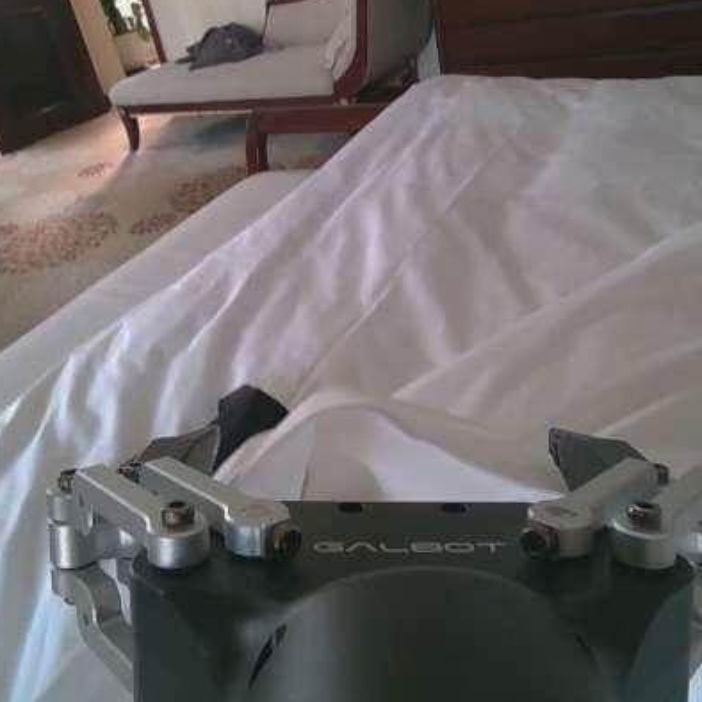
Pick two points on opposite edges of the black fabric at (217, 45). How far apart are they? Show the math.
Real span ≈ 45.1 cm
Edge pixels: (186, 51), (261, 37)
Span in the image = sqrt((261 - 186)^2 + (51 - 37)^2) = 76 px
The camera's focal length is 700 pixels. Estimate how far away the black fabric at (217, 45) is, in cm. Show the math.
Distance = focal length * real span / span in the image = 700 * 45.1 / 76 = 415.4 cm
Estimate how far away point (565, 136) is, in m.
1.208
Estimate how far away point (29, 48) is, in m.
4.584
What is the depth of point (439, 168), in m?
1.171
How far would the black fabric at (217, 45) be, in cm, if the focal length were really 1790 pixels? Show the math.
Distance = focal length * real span / span in the image = 1790 * 45.1 / 76 = 1062.2 cm
